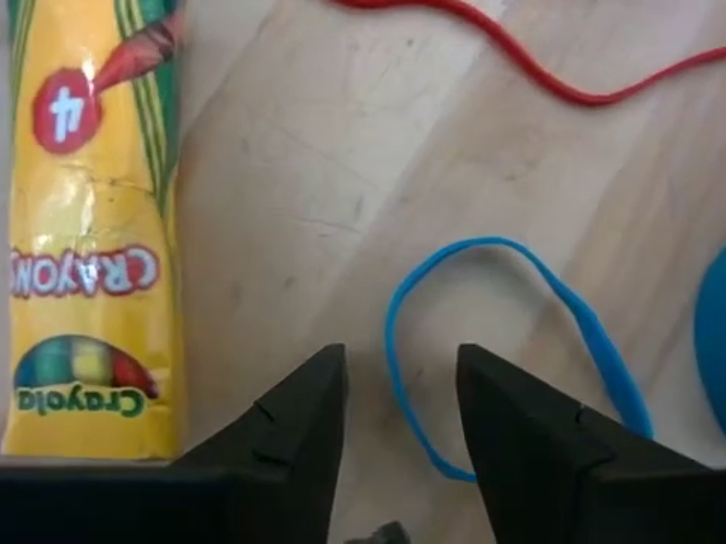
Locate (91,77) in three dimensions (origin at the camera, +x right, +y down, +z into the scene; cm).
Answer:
(-4.5, -3.2, 8.1)

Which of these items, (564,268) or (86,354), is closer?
(86,354)

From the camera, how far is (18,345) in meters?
0.083

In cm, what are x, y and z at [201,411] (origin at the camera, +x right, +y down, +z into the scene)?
(-3.4, 3.0, 10.2)

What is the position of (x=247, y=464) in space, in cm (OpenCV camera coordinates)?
(-1.3, 2.2, 5.7)

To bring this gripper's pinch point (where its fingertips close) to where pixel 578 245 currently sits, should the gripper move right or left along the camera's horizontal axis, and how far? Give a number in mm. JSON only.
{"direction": "right", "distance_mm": 40}

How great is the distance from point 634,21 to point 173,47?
4.10 inches

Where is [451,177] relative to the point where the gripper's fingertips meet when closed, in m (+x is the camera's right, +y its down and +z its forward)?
(0.010, -0.041, 0.000)

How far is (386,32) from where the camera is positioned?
11.0cm

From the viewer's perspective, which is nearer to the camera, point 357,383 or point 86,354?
point 86,354

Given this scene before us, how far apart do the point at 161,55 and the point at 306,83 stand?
0.031 metres

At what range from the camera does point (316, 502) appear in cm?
7.0

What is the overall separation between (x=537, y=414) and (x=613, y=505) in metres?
0.019

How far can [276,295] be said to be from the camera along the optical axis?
10.5 centimetres

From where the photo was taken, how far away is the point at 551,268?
111mm

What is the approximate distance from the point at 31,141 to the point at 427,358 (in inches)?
3.33

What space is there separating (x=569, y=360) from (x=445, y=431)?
32mm

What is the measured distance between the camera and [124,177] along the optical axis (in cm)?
8.2

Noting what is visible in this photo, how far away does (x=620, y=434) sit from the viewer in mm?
66

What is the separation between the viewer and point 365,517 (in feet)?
0.342

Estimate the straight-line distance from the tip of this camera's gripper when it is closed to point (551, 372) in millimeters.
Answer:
33

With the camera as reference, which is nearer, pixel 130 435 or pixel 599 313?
pixel 130 435

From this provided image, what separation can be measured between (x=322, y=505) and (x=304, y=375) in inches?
0.83

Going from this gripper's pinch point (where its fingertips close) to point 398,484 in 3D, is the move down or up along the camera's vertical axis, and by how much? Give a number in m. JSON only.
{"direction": "down", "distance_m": 0.026}

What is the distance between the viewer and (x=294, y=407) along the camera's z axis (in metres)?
0.073
